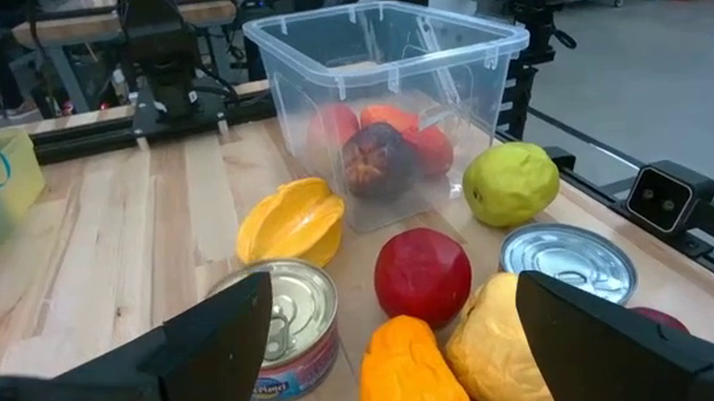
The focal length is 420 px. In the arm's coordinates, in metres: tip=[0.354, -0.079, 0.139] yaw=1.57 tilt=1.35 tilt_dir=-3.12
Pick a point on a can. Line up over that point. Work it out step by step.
Can: pixel (559, 250)
Going straight down, the gripper lands: below the picture
Offset right in the picture ≈ 0.118 m
Offset up in the picture ≈ 0.150 m
Picture right, in the arm's axes = (cos(yaw), sin(yaw)) = (cos(1.57), sin(1.57)) = (0.001, 1.000)
Picture up, in the arm's axes = (-sin(yaw), cos(yaw)) = (-1.000, 0.001)
Move = offset right × picture right + offset up × picture up = 0.118 × (0.001, 1.000) + 0.150 × (-1.000, 0.001) = (-0.150, 0.118) m
Target = tip + move = (0.354, -0.079) + (-0.150, 0.118) = (0.204, 0.039) m
Length of the move = √((-0.150)² + 0.118²) = 0.191 m
Already lined up (within 0.02 m)? 0.191 ≥ 0.02, so no
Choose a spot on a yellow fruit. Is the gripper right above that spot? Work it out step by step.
Yellow fruit: pixel (510, 174)
Going straight down, the gripper lands: below the picture
Offset right in the picture ≈ 0.098 m
Offset up in the picture ≈ 0.210 m
Picture right, in the arm's axes = (cos(yaw), sin(yaw)) = (cos(1.57), sin(1.57)) = (0.001, 1.000)
Picture up, in the arm's axes = (-sin(yaw), cos(yaw)) = (-1.000, 0.001)
Move = offset right × picture right + offset up × picture up = 0.098 × (0.001, 1.000) + 0.210 × (-1.000, 0.001) = (-0.210, 0.098) m
Target = tip + move = (0.354, -0.079) + (-0.210, 0.098) = (0.144, 0.019) m
Length of the move = √((-0.210)² + 0.098²) = 0.232 m
Lined up (within 0.02 m)? 0.232 ≥ 0.02, so no
